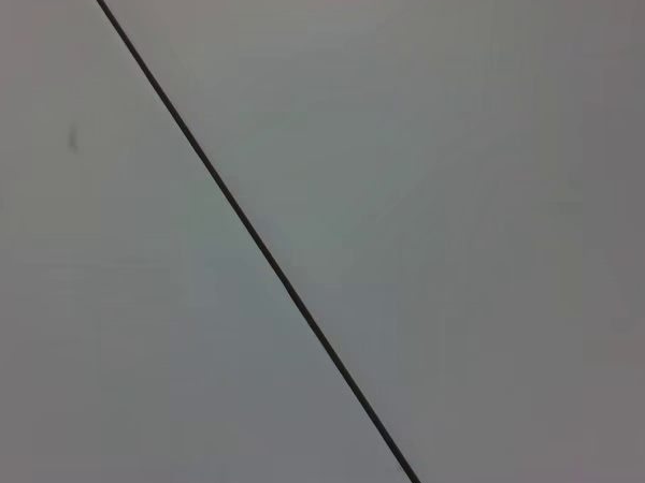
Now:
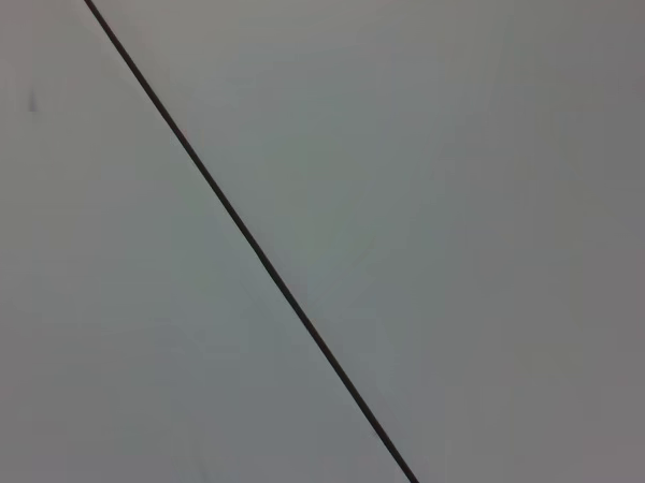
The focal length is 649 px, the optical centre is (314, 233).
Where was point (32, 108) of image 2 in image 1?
[71, 143]
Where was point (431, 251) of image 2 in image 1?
[456, 284]
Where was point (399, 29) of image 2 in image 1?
[425, 66]
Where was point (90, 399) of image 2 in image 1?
[121, 426]
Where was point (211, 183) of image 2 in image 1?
[240, 215]
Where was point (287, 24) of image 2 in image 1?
[316, 61]
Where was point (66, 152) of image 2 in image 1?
[102, 185]
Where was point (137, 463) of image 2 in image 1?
out of view
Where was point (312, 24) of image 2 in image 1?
[340, 61]
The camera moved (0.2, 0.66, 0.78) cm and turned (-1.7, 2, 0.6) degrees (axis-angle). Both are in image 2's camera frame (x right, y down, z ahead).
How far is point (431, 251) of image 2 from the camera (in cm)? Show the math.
Match in image 1: (456, 284)
Lens distortion: small
Corrected for the turn = (456, 284) rotated by (1.7, -2, -0.6) degrees = (433, 263)
Disparity in y = 263 - 251 = 12 px
Pixels from centre = 263 - 233 = 30 px
Depth = (focal length × move down - pixels from centre × move ahead) / disparity = (649 × 0.66 - 30 × 0.78) / 12 = (428.34 - 23.4) / 12 = 404.94 / 12 = 33.7 cm
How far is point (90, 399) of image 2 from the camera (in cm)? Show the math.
Match in image 1: (121, 426)
Lens distortion: small
Corrected for the turn = (121, 426) rotated by (1.7, -2, -0.6) degrees = (100, 409)
Disparity in x = 100 - 90 = 10 px
Pixels from centre = 100 - 314 = -214 px
Depth = (focal length × move right - pixels from centre × move ahead) / disparity = (649 × 0.2 - (-214) × 0.78) / 10 = (129.8 - (-166.92)) / 10 = 296.72 / 10 = 29.7 cm
